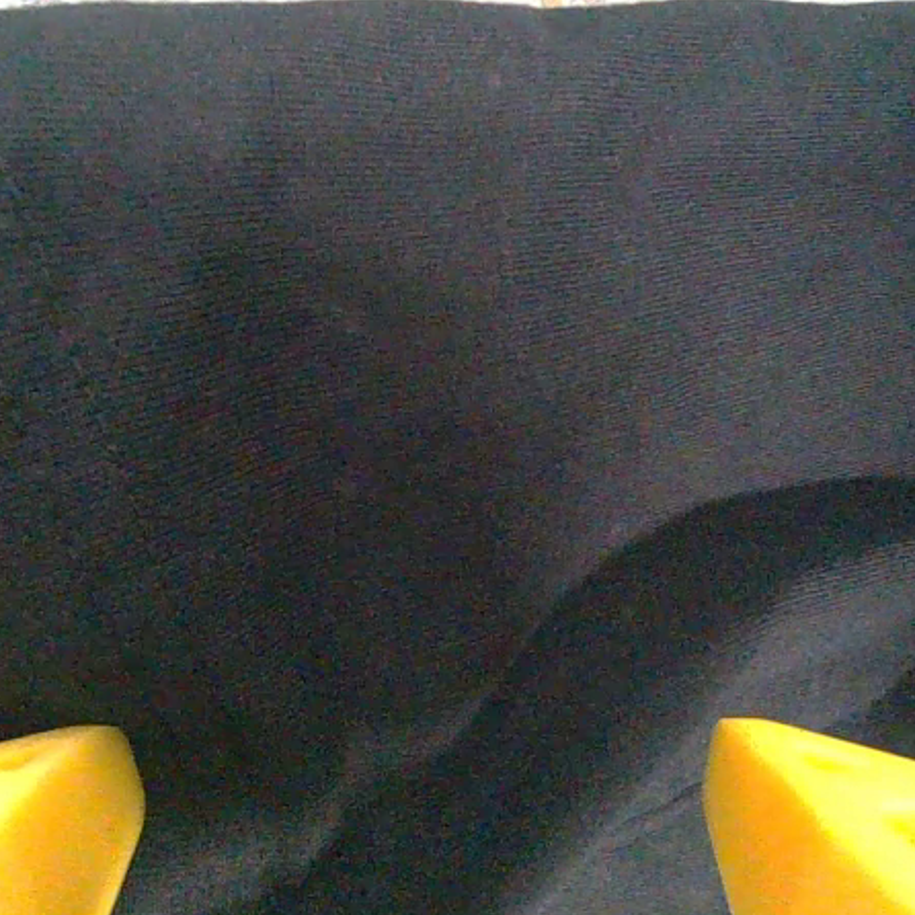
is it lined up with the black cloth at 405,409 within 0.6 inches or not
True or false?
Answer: False
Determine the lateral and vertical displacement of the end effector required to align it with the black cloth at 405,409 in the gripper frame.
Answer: 1 millimeter to the left, then 34 millimeters up
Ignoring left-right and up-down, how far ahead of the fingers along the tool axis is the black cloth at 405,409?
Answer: 26 millimeters
